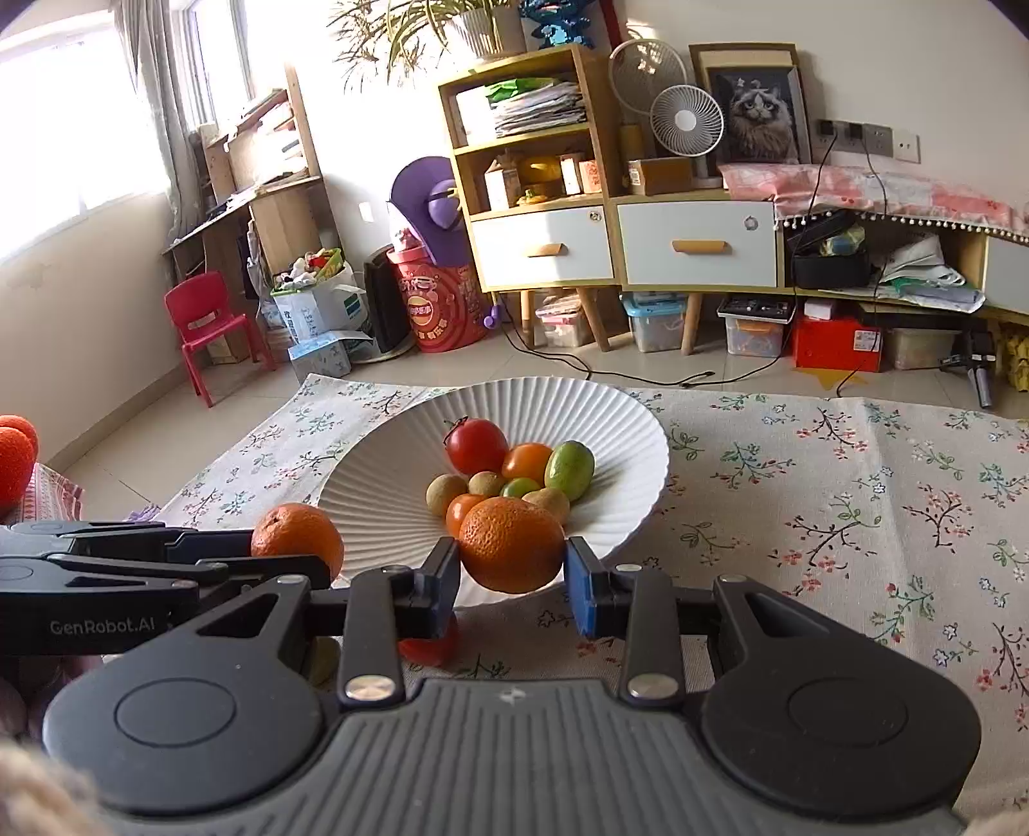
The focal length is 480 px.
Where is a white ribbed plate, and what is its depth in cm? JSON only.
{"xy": [373, 494], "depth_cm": 29.6}
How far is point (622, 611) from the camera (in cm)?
9.3
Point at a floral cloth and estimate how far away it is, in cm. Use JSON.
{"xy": [884, 515], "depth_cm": 21.0}
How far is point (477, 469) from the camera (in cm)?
29.8
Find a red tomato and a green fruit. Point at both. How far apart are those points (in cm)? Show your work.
Red tomato: pixel (476, 445), depth ≈ 29.7 cm
Green fruit: pixel (570, 468), depth ≈ 25.9 cm
Difference in the image plane ≈ 5.4 cm
Depth difference = 29.7 - 25.9 = 3.8 cm
Total distance = √(difference in the image plane² + depth difference²) = √(5.4² + 3.8²) = 6.6 cm
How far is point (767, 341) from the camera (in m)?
1.01
